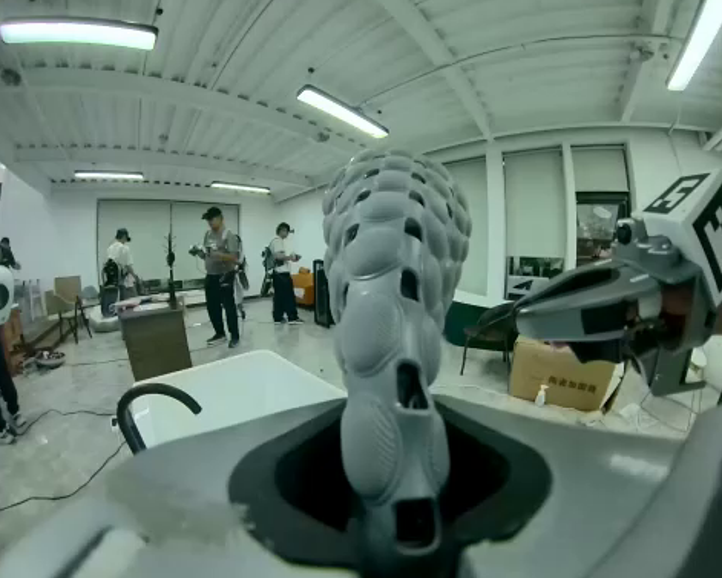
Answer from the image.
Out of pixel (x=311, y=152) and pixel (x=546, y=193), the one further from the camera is pixel (x=311, y=152).
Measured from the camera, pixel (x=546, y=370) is 1.30 m away.
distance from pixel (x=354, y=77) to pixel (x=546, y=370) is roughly 3.01 m
